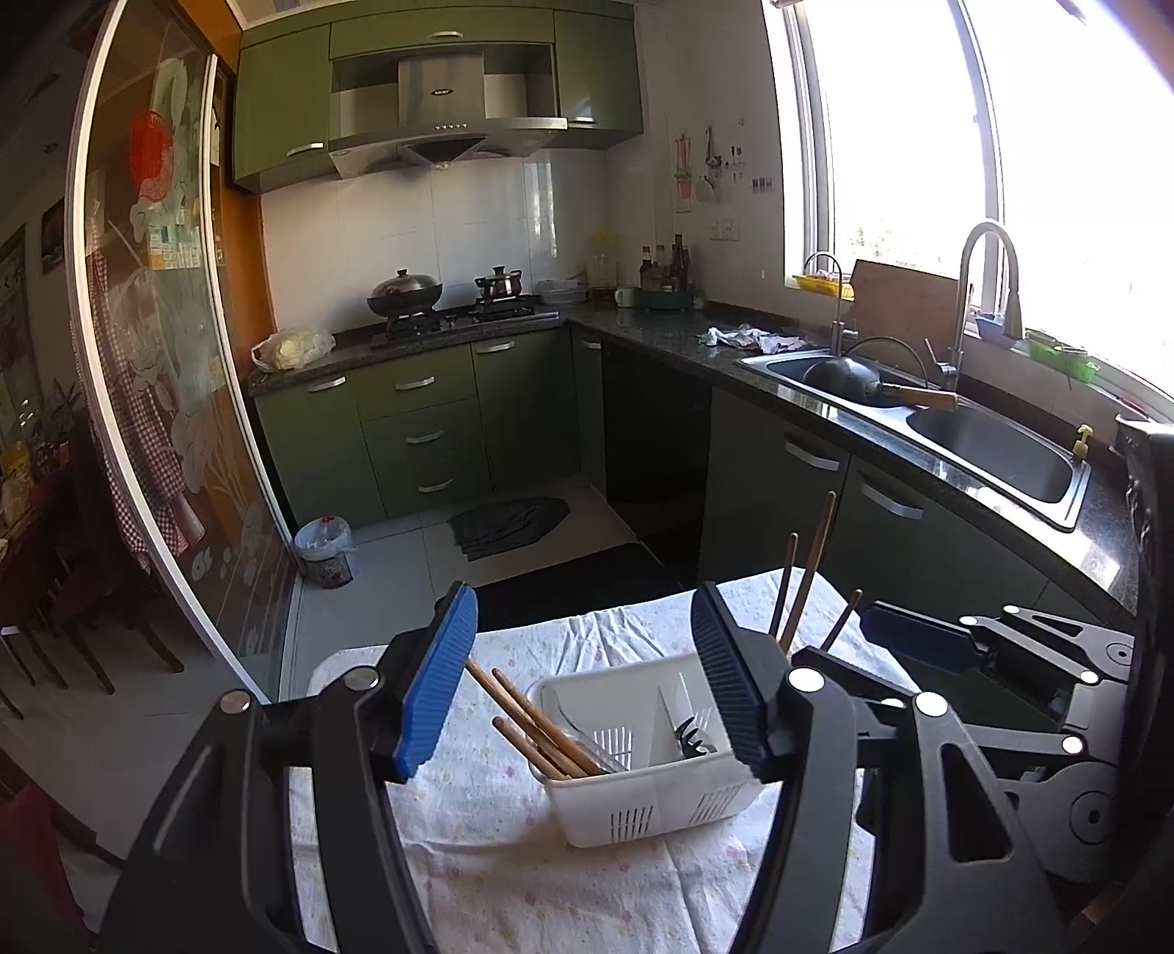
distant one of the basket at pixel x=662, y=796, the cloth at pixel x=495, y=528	The cloth
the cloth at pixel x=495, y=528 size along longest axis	499 millimeters
